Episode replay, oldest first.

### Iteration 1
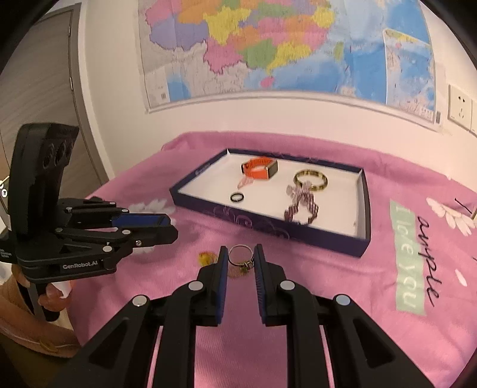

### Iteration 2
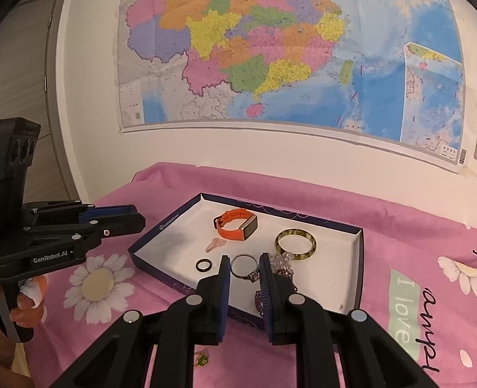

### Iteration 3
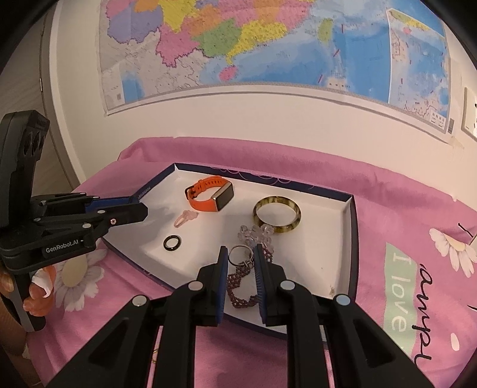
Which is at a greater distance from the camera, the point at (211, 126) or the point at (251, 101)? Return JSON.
{"result": "point at (211, 126)"}
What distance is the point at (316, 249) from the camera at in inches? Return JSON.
{"result_in": 7.4}
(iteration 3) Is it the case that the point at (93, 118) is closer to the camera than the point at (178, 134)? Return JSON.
{"result": false}
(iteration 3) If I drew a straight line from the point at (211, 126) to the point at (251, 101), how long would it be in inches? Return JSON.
{"result_in": 4.1}
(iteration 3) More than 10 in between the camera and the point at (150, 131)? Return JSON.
{"result": true}
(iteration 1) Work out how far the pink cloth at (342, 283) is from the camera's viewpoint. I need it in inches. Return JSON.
{"result_in": 6.2}
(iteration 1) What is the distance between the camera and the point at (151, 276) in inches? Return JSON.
{"result_in": 7.5}
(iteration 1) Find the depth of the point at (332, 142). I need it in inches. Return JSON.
{"result_in": 14.3}
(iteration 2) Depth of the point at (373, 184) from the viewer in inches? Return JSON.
{"result_in": 12.5}
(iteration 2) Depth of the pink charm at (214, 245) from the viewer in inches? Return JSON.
{"result_in": 11.7}
